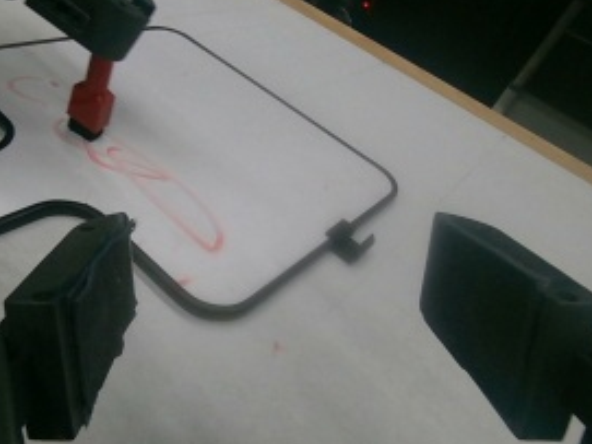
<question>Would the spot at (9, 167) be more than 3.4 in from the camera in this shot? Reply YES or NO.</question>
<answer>YES</answer>
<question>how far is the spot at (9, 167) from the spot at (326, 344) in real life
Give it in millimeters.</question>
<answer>Approximately 145 mm.</answer>
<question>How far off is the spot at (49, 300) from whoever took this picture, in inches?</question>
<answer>That's 2.4 in.</answer>
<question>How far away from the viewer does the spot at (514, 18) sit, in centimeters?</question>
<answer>About 149.3 cm.</answer>
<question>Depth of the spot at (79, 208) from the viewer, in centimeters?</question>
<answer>About 17.9 cm.</answer>
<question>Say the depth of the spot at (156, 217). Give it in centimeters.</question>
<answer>Approximately 19.1 cm.</answer>
